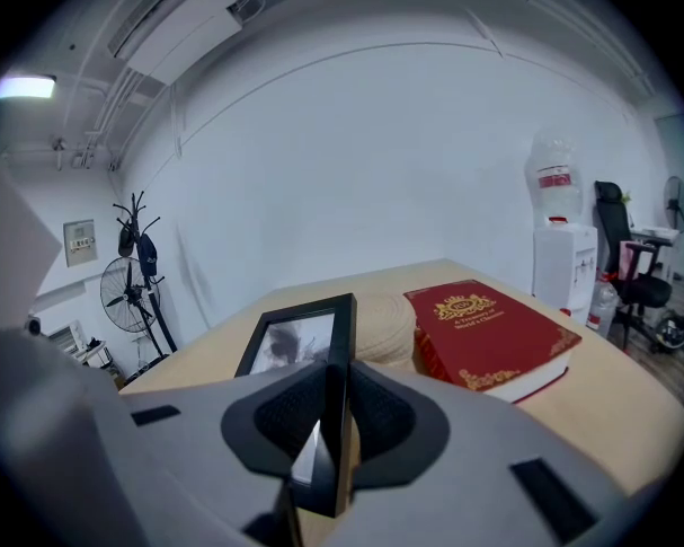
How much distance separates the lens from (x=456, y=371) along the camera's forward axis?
137 millimetres

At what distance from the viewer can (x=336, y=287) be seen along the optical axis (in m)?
0.748

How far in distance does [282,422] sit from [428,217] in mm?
914

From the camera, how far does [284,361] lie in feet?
0.409

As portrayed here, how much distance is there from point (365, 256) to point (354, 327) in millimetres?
766

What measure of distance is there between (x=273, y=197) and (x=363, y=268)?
64.9 cm

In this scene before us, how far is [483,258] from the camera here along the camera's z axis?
756mm

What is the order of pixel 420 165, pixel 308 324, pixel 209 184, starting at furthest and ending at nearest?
pixel 209 184 > pixel 420 165 > pixel 308 324

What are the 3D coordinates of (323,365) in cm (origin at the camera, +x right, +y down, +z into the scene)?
(-1.1, 6.0, 10.1)

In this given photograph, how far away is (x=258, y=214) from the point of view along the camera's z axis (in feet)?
3.033

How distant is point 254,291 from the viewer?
105.5cm

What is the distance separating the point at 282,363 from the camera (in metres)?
0.124

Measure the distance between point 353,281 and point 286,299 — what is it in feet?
1.024

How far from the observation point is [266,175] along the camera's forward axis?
2.822ft

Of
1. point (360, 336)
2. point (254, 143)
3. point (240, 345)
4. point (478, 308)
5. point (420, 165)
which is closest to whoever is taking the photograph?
point (360, 336)

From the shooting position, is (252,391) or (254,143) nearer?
(252,391)

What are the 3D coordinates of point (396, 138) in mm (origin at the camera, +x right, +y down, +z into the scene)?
(272, -678, 706)

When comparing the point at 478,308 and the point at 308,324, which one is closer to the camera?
the point at 308,324

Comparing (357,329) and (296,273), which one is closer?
(357,329)

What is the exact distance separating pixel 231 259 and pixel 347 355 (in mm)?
1204

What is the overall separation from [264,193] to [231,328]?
76.4 cm

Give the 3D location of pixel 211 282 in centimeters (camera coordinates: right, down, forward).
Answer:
(-101.6, 6.5, 112.2)

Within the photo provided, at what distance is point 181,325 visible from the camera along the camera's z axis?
54.10 inches
